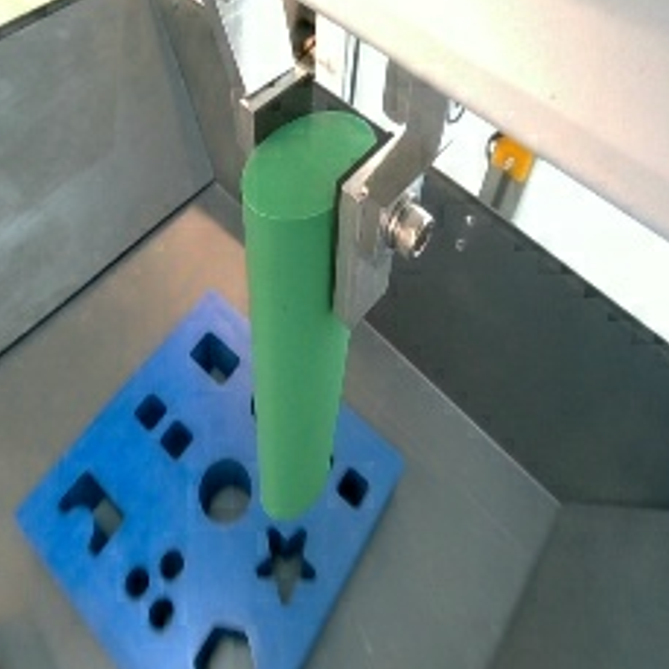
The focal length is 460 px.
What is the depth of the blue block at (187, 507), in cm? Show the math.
Actual size ≈ 23.0 cm
Opposite edges: (90, 424), (323, 623)
Size in pixels = √((323 - 90)² + (623 - 424)²) = 306 px
Depth = focal length · actual size / size in pixels = 460 · 23.0 / 306 = 34.6 cm
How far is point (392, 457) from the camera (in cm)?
39.1
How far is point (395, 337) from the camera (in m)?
0.495
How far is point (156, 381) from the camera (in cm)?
41.5
